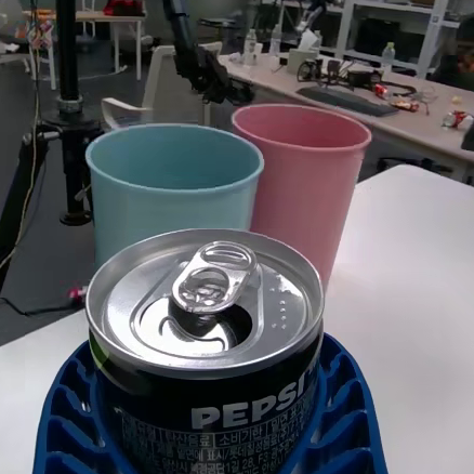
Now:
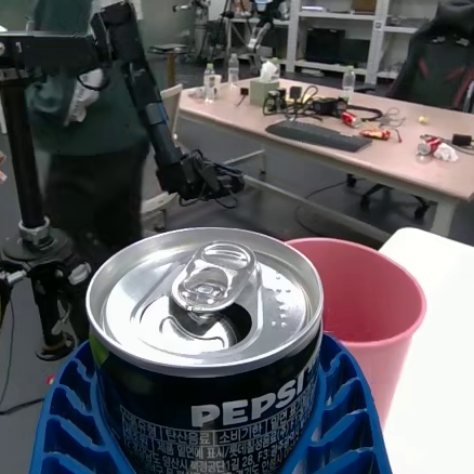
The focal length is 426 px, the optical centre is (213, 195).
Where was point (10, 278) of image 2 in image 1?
[46, 135]
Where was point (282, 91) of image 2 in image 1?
[319, 61]
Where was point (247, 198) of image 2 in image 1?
hidden
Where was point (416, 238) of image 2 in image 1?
[411, 172]
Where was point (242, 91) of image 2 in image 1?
[281, 61]
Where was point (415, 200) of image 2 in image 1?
hidden
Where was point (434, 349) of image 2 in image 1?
[401, 241]
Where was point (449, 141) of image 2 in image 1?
out of view
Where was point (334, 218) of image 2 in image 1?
hidden
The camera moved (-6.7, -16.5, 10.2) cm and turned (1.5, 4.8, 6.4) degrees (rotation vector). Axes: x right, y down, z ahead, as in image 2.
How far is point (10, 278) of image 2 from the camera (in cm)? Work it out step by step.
In image 1: (46, 135)
Lens distortion: small
Without the rotation = (46, 135) rotated by (-1.5, -4.8, -6.4) degrees = (-1, 166)
Shift in y = 166 - 278 = -112 px
Pixels from centre = 166 - 195 = -29 px
Depth = (focal length * move down - pixels from centre * move ahead) / shift = (426 * (-16.5) - (-29) * 10.2) / (-112) = (-7029 - (-295.8)) / (-112) = -6733.2 / (-112) = 60.1 cm
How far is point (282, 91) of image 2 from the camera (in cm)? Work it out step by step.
In image 1: (319, 61)
Lens distortion: small
Without the rotation = (319, 61) rotated by (-1.5, -4.8, -6.4) degrees = (267, 66)
Shift in y = 66 - 91 = -25 px
Pixels from centre = 66 - 195 = -129 px
Depth = (focal length * move down - pixels from centre * move ahead) / shift = (426 * (-16.5) - (-129) * 10.2) / (-25) = (-7029 - (-1315.8)) / (-25) = -5713.2 / (-25) = 228.5 cm
